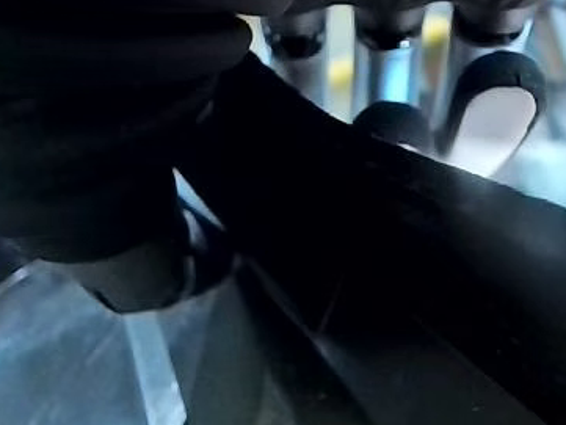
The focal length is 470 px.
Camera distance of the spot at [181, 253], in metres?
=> Looks like 0.081 metres.
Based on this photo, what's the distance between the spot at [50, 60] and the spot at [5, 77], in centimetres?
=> 0.5 centimetres or so.
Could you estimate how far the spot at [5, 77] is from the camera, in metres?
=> The depth is 0.046 metres.
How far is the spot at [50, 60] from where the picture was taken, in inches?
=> Estimated at 1.8 inches.
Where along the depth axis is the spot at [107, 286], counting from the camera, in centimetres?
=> 7.9 centimetres.
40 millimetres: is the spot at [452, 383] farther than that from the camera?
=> yep
